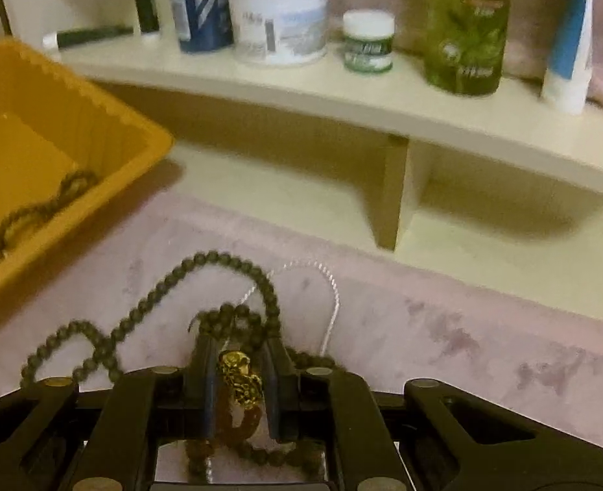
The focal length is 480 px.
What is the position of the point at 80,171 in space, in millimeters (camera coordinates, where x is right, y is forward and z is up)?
(-172, 348, 57)

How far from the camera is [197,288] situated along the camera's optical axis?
27.8 cm

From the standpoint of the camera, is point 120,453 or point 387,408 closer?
point 120,453

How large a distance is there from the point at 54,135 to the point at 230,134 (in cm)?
15.4

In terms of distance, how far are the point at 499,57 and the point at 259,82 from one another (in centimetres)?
14.0

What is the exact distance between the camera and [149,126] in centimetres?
31.6

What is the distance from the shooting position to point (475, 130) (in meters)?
0.226

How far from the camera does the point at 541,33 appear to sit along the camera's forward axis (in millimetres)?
244

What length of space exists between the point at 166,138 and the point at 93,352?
15.3 centimetres

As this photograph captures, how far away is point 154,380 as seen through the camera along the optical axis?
85 mm

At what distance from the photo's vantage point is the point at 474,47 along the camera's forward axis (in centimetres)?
23.2

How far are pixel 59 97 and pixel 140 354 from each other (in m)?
0.225

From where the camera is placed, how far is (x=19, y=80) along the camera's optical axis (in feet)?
1.137

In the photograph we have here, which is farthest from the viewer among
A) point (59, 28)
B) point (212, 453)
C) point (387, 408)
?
point (59, 28)

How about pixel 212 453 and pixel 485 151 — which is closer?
pixel 212 453

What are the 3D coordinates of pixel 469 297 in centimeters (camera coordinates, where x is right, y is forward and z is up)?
(9.8, 27.0, -3.0)

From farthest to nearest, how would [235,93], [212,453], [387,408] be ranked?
[235,93] → [212,453] → [387,408]

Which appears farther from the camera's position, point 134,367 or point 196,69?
point 196,69

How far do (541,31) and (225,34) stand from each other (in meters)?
0.210

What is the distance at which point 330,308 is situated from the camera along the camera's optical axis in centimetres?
26.7

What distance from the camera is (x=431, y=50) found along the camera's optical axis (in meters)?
0.252

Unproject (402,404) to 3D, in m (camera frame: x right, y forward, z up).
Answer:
(0.019, 0.085, -0.029)

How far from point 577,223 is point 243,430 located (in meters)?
0.273
